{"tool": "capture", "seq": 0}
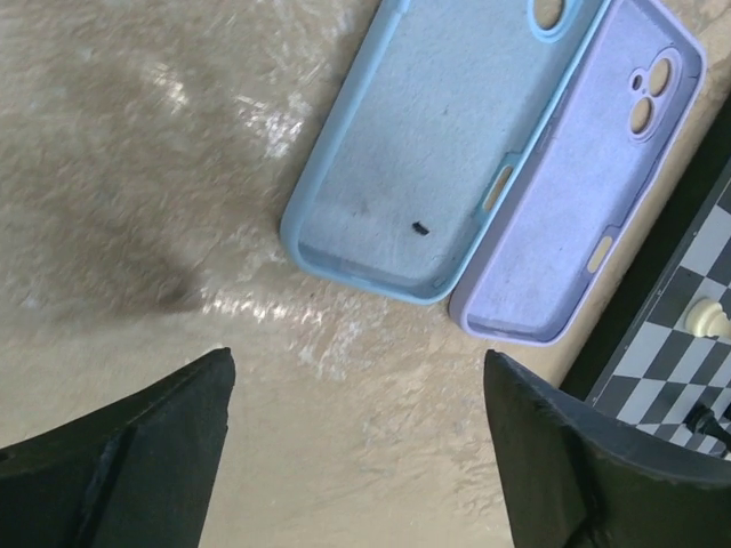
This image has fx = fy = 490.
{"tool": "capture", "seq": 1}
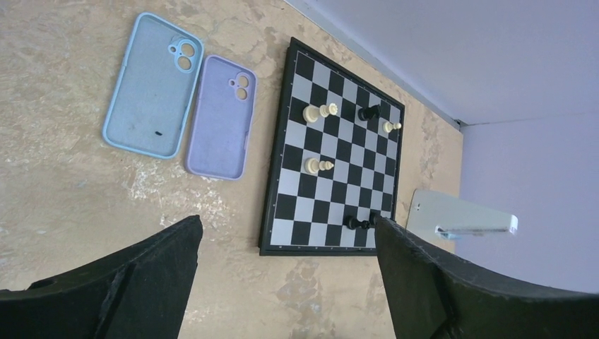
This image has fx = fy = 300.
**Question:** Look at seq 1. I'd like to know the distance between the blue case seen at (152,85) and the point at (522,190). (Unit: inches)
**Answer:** 34.6

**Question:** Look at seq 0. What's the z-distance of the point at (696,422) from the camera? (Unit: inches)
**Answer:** 14.5

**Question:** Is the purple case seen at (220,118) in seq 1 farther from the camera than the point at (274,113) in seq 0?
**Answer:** Yes

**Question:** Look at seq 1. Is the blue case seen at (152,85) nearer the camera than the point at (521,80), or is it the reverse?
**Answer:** blue case seen at (152,85)

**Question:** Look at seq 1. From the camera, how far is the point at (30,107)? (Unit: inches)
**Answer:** 10.6

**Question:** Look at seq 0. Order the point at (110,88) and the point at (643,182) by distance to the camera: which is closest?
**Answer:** point at (110,88)

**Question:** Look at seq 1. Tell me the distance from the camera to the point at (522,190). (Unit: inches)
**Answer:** 31.0

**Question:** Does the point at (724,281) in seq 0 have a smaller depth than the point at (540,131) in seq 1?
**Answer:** Yes

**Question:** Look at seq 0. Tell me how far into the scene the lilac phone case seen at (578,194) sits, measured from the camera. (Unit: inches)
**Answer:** 8.6

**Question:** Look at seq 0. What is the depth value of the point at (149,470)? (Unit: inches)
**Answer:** 3.7

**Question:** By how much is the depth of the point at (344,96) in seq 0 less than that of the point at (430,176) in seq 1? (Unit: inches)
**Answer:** 24.2

